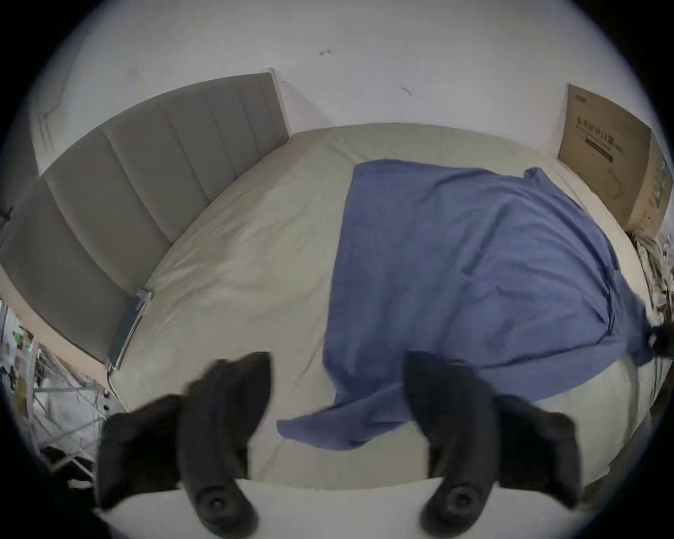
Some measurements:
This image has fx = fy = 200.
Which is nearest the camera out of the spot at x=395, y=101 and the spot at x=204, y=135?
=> spot at x=204, y=135
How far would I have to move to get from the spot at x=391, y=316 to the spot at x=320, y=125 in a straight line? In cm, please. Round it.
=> 99
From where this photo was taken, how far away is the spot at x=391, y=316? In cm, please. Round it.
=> 19
